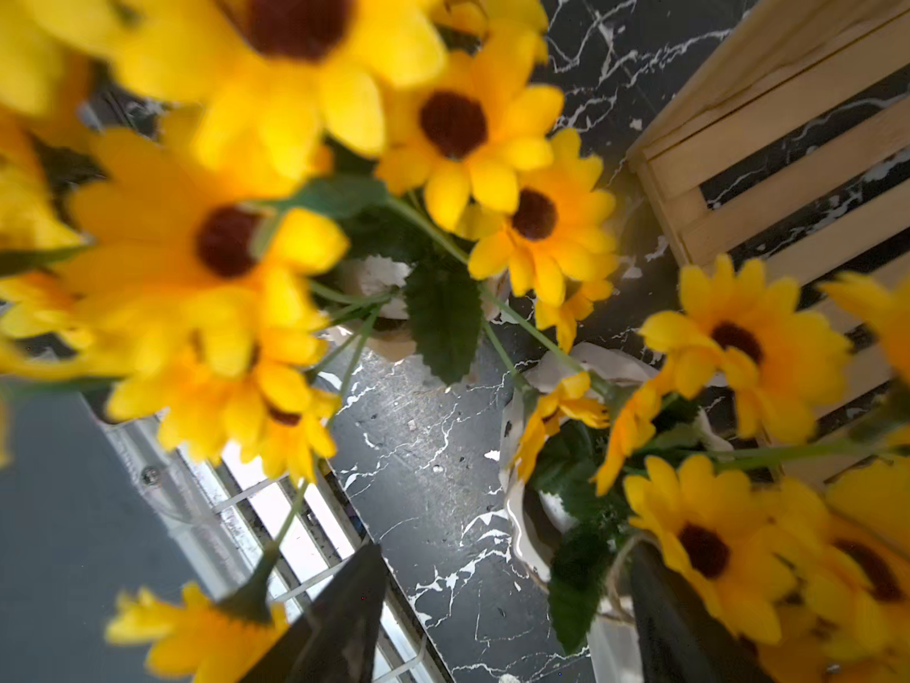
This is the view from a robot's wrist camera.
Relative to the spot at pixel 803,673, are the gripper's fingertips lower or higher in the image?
In the image, the gripper's fingertips appear higher than the spot at pixel 803,673.

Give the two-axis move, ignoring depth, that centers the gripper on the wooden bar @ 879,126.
Shift it 173 mm to the right and 94 mm up.

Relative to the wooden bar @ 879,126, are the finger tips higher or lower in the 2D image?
In the 2D image, the finger tips appear lower than the wooden bar @ 879,126.

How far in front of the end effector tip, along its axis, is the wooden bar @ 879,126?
Around 142 mm forward.

